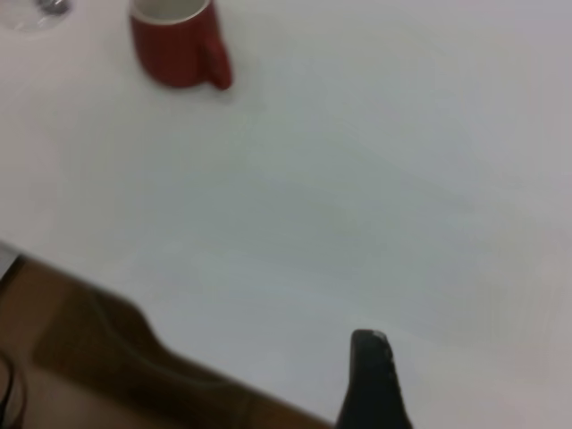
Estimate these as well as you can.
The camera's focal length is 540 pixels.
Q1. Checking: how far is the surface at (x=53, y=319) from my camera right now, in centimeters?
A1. 123.8 cm

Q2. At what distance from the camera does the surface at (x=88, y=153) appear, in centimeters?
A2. 55.1 cm

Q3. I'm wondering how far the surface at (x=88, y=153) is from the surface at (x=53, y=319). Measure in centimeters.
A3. 81.2 cm

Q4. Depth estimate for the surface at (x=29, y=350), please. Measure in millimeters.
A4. 1210 mm

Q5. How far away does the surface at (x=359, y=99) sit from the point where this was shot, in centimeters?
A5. 58.6 cm

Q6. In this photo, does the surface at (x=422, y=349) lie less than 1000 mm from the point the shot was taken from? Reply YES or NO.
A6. YES

